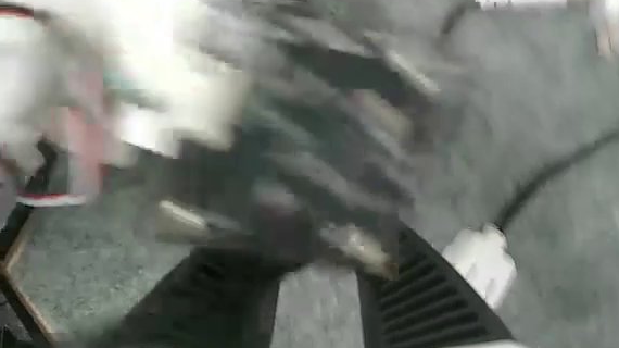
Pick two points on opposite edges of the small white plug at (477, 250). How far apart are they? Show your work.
Real span ≈ 3.9 cm
Edge pixels: (460, 232), (510, 285)
Span in the image = √((510 - 460)² + (285 - 232)²) = 73 px
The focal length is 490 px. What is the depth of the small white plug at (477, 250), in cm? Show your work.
Distance from the camera = focal length × real span / span in the image = 490 × 3.9 / 73 = 26.2 cm
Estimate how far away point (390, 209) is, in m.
0.109
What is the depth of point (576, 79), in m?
0.256
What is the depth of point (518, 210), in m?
0.256
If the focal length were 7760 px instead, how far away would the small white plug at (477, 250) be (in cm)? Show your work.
Distance from the camera = focal length × real span / span in the image = 7760 × 3.9 / 73 = 414.6 cm
